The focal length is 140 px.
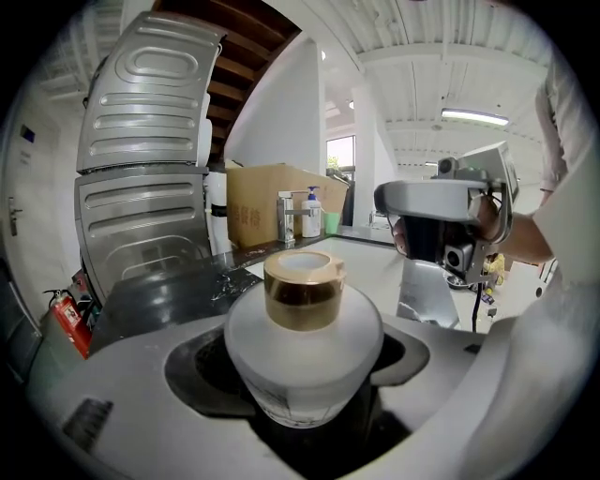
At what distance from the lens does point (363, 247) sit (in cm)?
49.2

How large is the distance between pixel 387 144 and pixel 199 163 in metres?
4.473

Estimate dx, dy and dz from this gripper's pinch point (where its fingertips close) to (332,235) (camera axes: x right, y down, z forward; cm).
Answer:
(13.4, -7.3, 52.1)

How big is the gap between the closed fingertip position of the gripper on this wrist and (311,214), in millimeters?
324

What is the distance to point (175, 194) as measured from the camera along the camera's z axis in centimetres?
41.5

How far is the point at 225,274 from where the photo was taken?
256mm

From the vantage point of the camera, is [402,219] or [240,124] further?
[240,124]

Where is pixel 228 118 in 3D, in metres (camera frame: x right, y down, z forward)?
(-0.911, -1.525, 1.325)

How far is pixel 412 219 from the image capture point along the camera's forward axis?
0.118m

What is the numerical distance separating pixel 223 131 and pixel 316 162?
60.38 inches

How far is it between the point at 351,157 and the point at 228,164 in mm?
4228

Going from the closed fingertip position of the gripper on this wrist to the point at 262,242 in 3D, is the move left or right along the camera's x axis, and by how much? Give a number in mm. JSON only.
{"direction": "left", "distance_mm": 182}

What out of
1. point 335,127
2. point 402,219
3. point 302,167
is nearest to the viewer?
point 402,219

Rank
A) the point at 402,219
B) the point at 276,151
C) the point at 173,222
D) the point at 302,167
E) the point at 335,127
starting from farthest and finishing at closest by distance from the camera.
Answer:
the point at 335,127
the point at 276,151
the point at 302,167
the point at 173,222
the point at 402,219

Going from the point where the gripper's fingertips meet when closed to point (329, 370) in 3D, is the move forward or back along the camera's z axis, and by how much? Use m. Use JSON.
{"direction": "back", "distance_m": 0.066}

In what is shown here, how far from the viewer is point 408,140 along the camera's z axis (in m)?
2.870

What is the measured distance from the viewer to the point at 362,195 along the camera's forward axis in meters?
1.641

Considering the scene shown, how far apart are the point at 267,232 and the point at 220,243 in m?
0.792

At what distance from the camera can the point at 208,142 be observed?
49.8cm

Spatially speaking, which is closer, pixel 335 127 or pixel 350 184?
pixel 350 184

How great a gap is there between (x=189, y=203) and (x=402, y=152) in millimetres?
5793

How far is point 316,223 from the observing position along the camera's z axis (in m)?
0.570

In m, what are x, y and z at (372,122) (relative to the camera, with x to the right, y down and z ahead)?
(0.882, -1.458, 1.332)

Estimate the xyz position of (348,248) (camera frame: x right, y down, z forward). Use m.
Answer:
(0.165, 0.031, 0.479)

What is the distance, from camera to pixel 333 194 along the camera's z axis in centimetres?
75.1

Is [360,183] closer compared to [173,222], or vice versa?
[173,222]

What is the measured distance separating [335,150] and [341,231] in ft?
14.299
